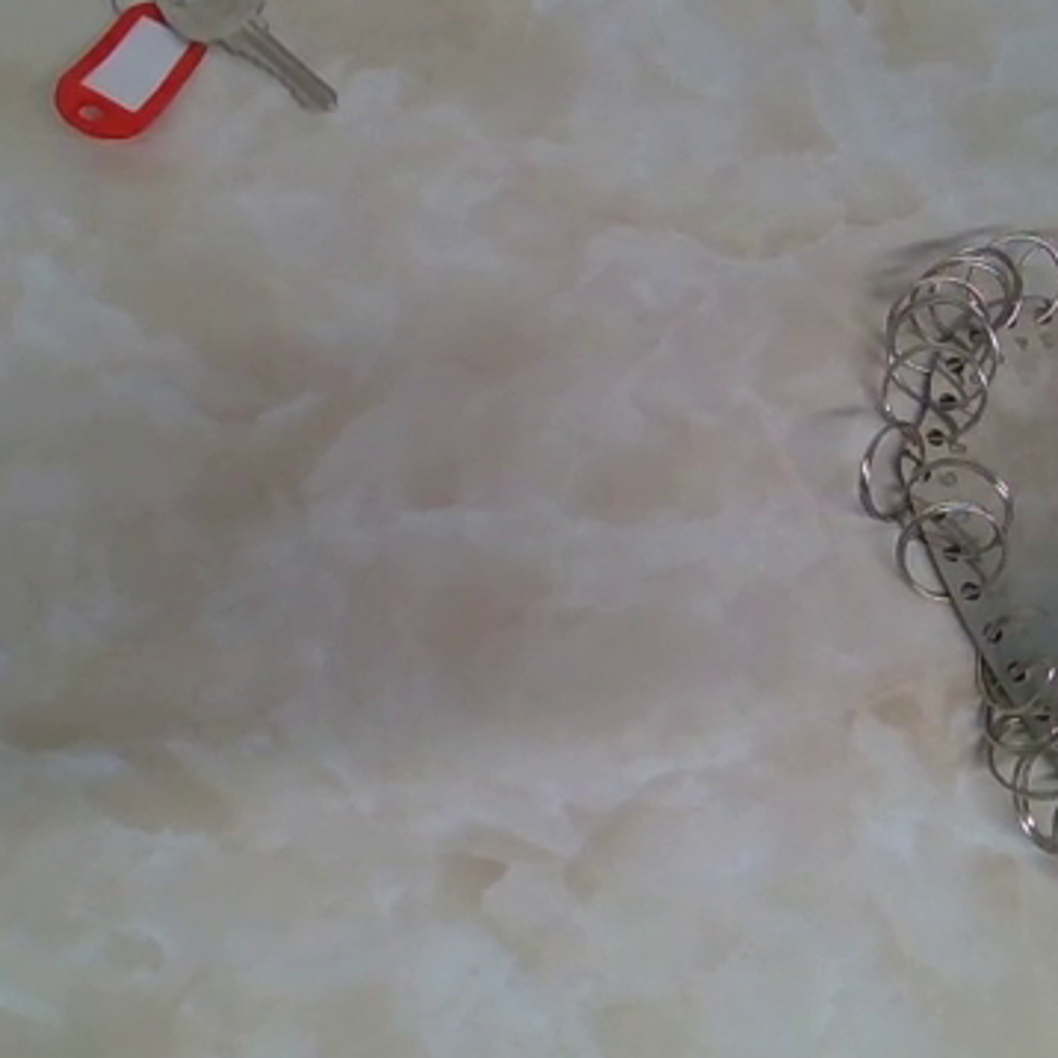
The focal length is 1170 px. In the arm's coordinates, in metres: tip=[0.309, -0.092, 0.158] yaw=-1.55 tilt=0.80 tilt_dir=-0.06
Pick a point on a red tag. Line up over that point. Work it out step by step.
Red tag: pixel (131, 75)
Going straight down, the gripper lands at: (455, 923)
Gap right in the image ~ -0.084 m
Gap up in the image ~ 0.193 m
Image right, in the arm's axes = (cos(yaw), sin(yaw)) = (cos(-1.55), sin(-1.55)) = (0.021, -1.000)
Image up, in the arm's axes = (-sin(yaw), cos(yaw)) = (1.000, 0.021)
Move = gap right * image right + gap up * image up = -0.084 * (0.021, -1.000) + 0.193 * (1.000, 0.021) = (0.191, 0.088) m
Goal = tip + move = (0.309, -0.092) + (0.191, 0.088) = (0.500, -0.004) m
Length of the move = sqrt(0.191**2 + 0.088**2) = 0.210 m
Already lined up (within 0.02 m)? 0.210 >= 0.02, so no
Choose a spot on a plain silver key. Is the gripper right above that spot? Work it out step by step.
Plain silver key: pixel (261, 39)
Going straight down, the gripper lands at: (455, 923)
Gap right in the image ~ -0.054 m
Gap up in the image ~ 0.207 m
Image right, in the arm's axes = (cos(yaw), sin(yaw)) = (cos(-1.55), sin(-1.55)) = (0.021, -1.000)
Image up, in the arm's axes = (-sin(yaw), cos(yaw)) = (1.000, 0.021)
Move = gap right * image right + gap up * image up = -0.054 * (0.021, -1.000) + 0.207 * (1.000, 0.021) = (0.206, 0.058) m
Goal = tip + move = (0.309, -0.092) + (0.206, 0.058) = (0.515, -0.034) m
Length of the move = sqrt(0.206**2 + 0.058**2) = 0.214 m
Lined up (within 0.02 m)? 0.214 >= 0.02, so no
